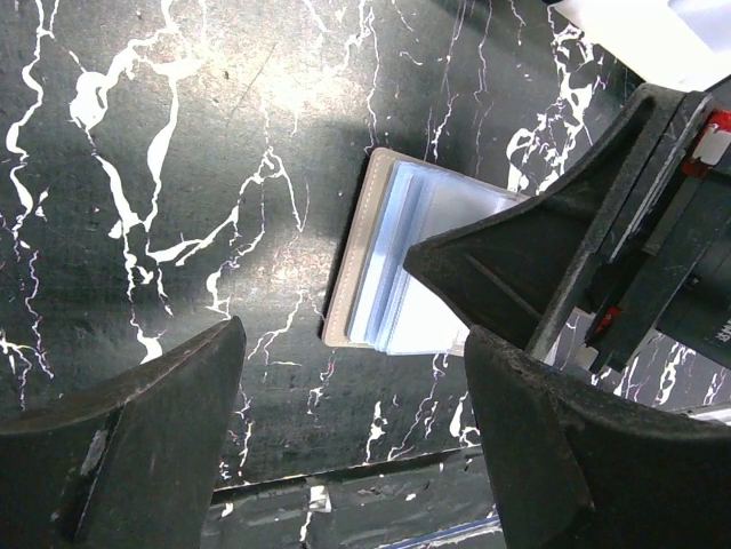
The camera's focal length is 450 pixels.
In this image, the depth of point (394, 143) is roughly 8.8 inches.
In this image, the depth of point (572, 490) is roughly 2.9 inches.
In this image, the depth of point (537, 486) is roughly 3.5 inches.
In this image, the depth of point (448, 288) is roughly 7.7 inches.
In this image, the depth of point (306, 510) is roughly 10.7 inches.
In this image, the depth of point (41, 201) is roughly 6.6 inches.
